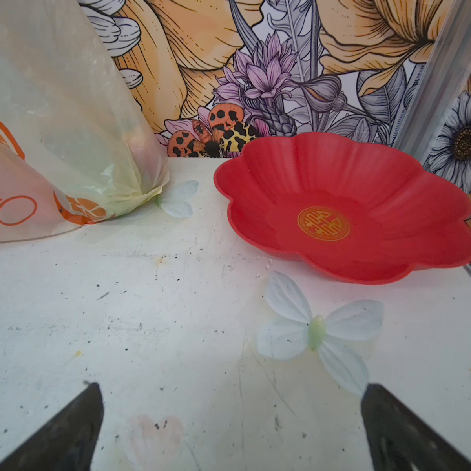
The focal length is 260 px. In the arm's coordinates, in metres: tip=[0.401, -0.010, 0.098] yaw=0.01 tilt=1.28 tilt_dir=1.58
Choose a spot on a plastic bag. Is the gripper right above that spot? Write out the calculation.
Plastic bag: at (11, 148)
Going straight down, the gripper lands at: (230, 460)
Error right in the picture ≈ -0.180 m
Error up in the picture ≈ 0.181 m
Picture right, in the arm's axes = (cos(yaw), sin(yaw)) = (cos(0.01), sin(0.01)) = (1.000, 0.010)
Picture up, in the arm's axes = (-sin(yaw), cos(yaw)) = (-0.010, 1.000)
Move = error right × picture right + error up × picture up = -0.180 × (1.000, 0.010) + 0.181 × (-0.010, 1.000) = (-0.182, 0.179) m
Target = tip + move = (0.401, -0.010) + (-0.182, 0.179) = (0.219, 0.169) m
Length of the move = √((-0.182)² + 0.179²) = 0.255 m
Lined up (within 0.02 m)? 0.255 ≥ 0.02, so no
